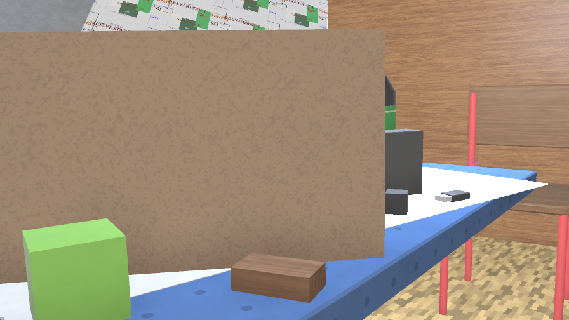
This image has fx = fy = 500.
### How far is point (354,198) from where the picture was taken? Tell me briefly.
It's 0.369 m away.

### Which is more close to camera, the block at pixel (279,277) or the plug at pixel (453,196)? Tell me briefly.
The block is nearer.

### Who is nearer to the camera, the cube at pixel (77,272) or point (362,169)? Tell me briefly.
The cube at pixel (77,272) is the nearer one.

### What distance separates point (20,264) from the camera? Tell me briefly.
Around 0.344 m.

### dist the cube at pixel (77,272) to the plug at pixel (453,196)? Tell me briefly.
0.411 m

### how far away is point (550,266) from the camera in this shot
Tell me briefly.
Somewhere near 2.339 m.

